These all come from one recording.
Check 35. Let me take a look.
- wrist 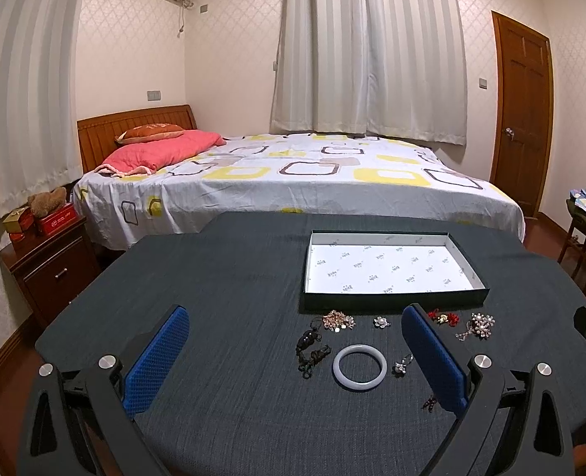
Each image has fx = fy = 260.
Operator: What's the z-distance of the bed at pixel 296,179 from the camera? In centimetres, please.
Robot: 81.9
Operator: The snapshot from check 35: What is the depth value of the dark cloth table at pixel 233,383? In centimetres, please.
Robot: 27.5
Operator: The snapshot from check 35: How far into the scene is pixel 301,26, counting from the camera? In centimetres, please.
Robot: 156.4
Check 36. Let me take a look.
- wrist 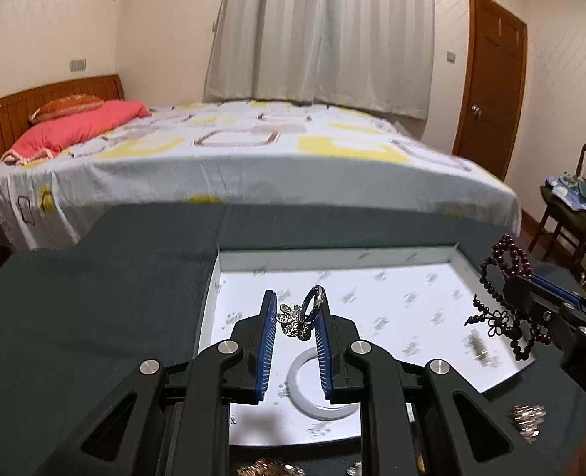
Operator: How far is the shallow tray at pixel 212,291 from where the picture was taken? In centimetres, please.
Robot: 25.0
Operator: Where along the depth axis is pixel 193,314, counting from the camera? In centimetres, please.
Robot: 24.4
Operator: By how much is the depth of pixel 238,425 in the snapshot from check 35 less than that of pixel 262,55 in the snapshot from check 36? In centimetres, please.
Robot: 118.4
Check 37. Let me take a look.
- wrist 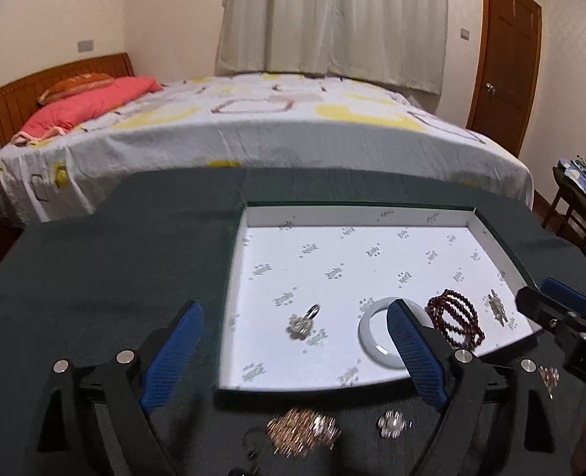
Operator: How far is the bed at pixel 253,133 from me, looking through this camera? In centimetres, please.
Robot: 48.8
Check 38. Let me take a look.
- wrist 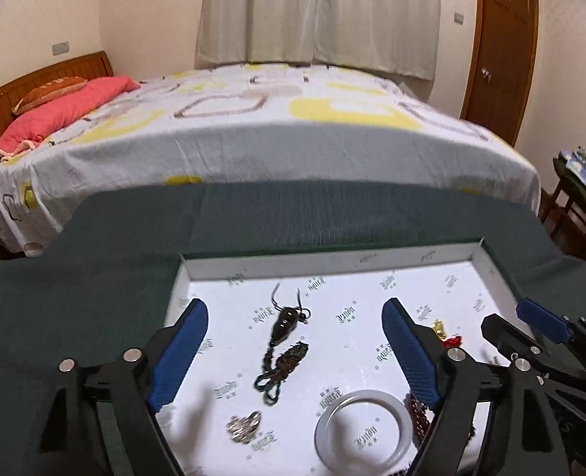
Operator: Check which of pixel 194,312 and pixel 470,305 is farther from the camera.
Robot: pixel 470,305
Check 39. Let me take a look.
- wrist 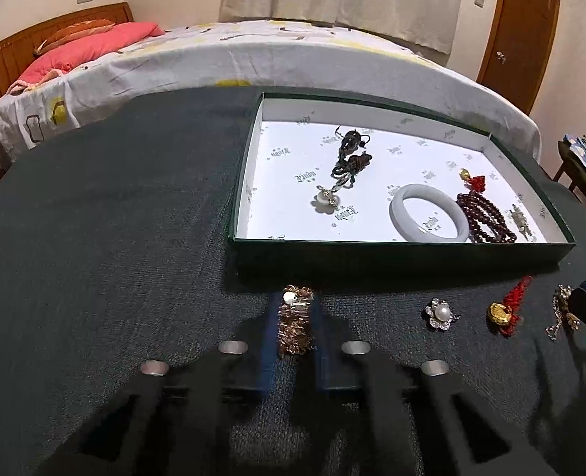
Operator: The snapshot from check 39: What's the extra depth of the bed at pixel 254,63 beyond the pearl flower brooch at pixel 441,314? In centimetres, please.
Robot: 29.2
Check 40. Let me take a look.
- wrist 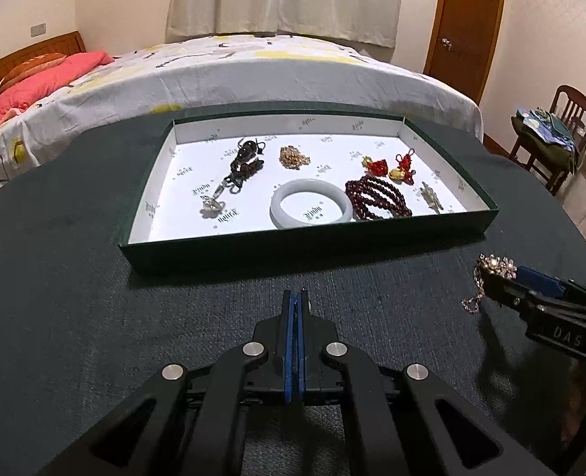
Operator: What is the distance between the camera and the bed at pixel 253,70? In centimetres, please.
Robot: 44.7
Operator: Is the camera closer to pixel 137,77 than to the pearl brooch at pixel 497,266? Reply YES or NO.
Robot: NO
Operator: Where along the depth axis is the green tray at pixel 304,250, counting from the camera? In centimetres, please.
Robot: 17.2
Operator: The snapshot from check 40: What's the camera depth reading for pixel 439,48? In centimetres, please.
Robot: 145.0
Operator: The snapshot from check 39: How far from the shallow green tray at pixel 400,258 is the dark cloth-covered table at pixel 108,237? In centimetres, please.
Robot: 19.2
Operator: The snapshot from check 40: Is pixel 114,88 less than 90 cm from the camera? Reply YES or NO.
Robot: YES
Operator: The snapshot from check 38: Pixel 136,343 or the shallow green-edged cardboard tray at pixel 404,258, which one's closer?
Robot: pixel 136,343
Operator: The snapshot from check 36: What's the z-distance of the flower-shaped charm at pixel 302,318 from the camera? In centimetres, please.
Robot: 11.2
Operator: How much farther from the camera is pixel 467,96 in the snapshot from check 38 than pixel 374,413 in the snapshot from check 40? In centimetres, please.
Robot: 142.5
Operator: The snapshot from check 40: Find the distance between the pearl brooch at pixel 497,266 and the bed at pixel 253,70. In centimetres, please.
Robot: 53.1
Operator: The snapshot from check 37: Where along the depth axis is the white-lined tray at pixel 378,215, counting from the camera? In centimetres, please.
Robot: 30.7
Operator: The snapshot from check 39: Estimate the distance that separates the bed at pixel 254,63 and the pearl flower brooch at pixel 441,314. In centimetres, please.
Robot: 51.5
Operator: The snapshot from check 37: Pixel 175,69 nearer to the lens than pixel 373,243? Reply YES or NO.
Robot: NO
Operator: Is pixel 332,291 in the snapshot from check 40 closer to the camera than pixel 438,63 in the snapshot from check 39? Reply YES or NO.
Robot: YES
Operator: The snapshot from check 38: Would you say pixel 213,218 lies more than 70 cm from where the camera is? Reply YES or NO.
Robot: NO
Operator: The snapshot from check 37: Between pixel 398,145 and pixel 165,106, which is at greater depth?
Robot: pixel 165,106
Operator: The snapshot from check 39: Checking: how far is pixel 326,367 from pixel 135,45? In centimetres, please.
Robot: 131.1
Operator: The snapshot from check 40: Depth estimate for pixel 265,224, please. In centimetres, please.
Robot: 20.4
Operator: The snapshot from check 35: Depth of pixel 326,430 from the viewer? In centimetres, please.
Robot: 21.7
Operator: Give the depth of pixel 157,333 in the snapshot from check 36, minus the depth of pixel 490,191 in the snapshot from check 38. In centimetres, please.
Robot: -21.4
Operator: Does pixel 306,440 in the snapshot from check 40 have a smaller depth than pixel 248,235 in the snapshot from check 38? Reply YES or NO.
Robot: YES
